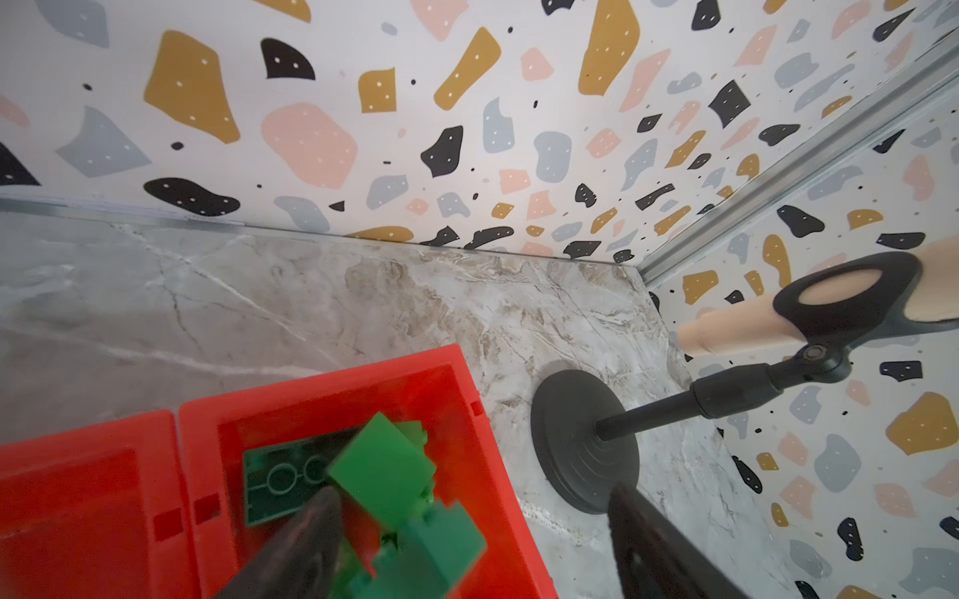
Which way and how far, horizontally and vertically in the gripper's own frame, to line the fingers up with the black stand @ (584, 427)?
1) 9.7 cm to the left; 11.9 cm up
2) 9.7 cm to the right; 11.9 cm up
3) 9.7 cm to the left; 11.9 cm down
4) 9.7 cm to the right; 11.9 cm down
4) 9.7 cm to the right; 11.9 cm down
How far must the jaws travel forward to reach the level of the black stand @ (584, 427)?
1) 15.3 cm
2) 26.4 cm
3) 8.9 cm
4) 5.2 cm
1) 15.3 cm
